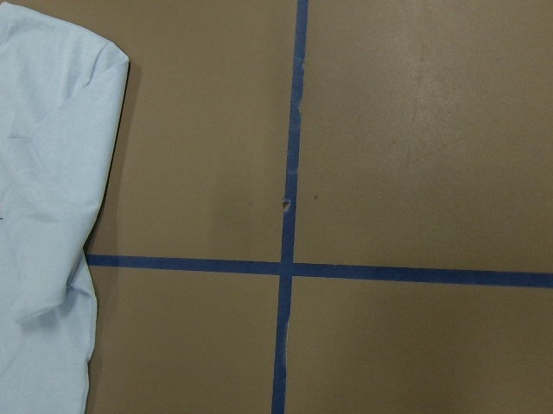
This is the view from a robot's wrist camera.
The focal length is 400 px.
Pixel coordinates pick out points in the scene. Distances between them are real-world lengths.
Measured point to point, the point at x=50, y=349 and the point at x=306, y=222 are 24.5 cm apart.
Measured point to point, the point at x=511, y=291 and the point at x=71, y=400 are 34.8 cm apart.
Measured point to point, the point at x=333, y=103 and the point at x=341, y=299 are 15.7 cm apart.
